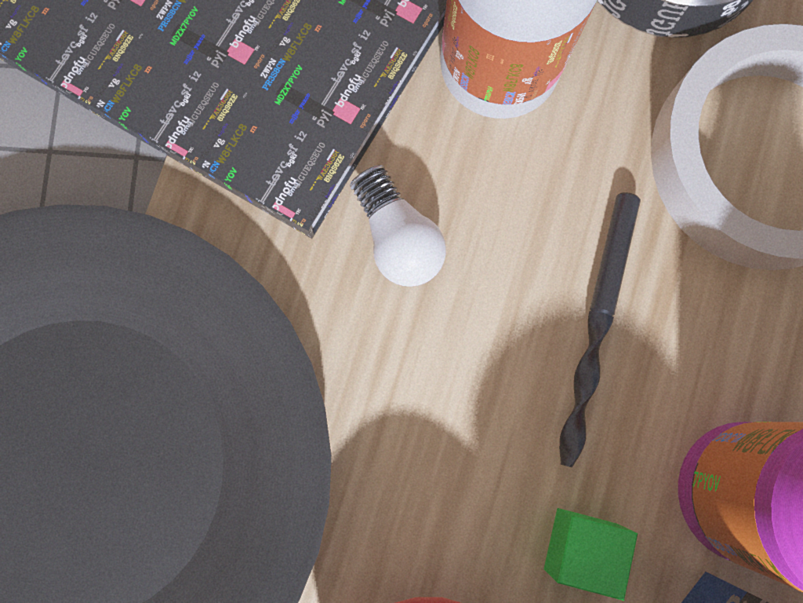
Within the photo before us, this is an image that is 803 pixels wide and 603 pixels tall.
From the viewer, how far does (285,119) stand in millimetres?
321

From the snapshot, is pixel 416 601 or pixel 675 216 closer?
pixel 416 601

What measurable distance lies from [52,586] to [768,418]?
0.295m

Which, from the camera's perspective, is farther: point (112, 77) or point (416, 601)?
point (112, 77)

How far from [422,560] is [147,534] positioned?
0.110 m

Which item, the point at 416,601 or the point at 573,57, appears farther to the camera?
the point at 573,57

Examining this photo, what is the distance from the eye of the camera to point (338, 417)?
0.318 metres

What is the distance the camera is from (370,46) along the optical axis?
32.6cm

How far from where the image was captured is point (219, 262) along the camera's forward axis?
1.009 ft

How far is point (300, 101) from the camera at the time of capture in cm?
32.2

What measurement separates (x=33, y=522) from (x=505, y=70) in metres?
0.255

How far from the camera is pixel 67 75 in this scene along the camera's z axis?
1.060 ft

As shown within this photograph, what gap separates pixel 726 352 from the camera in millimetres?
323

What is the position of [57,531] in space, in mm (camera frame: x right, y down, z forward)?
(-136, 91, 307)

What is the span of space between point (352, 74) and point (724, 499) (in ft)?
0.715

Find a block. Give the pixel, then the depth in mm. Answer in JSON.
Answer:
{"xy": [590, 553], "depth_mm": 284}

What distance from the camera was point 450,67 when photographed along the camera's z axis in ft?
1.052

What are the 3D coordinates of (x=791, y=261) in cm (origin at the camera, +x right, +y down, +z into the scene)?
(15.6, -1.6, 31.0)
